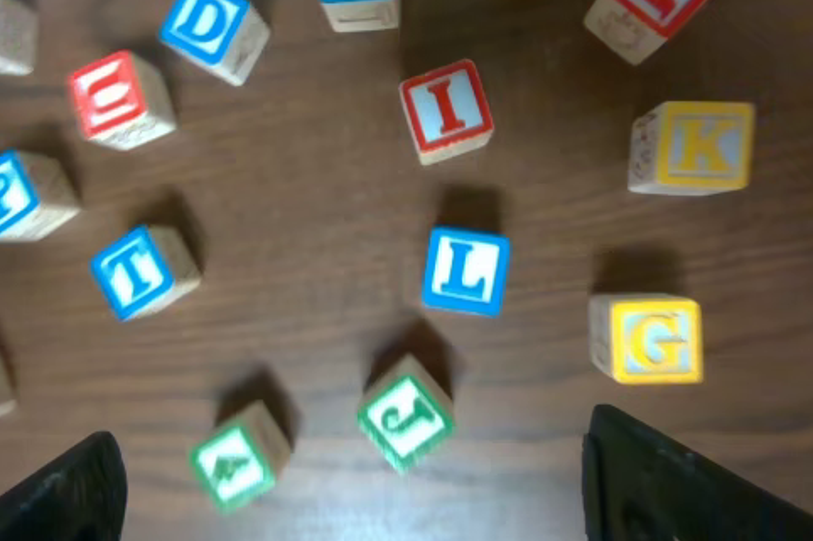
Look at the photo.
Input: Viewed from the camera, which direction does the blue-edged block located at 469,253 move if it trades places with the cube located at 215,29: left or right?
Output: Left.
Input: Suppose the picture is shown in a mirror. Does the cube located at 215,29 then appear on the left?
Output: No.
